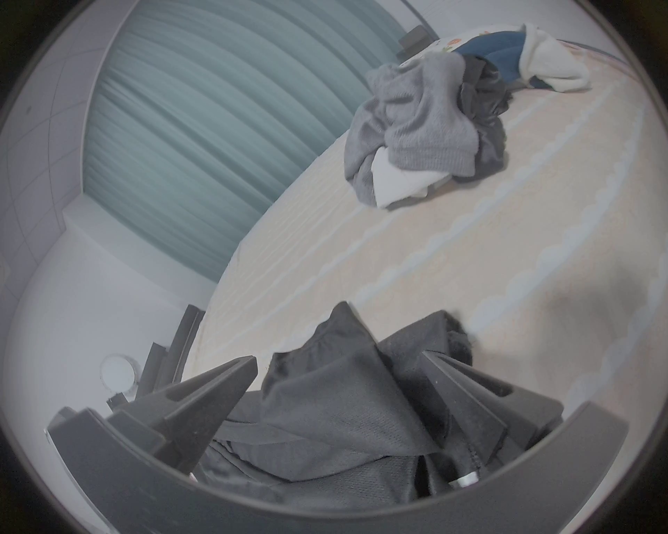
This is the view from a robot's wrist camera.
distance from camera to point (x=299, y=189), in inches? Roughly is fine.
About 30 in.

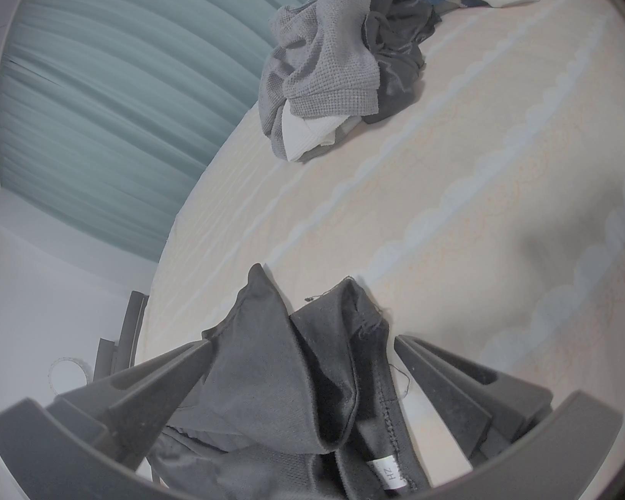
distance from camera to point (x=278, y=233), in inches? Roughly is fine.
About 8 in.

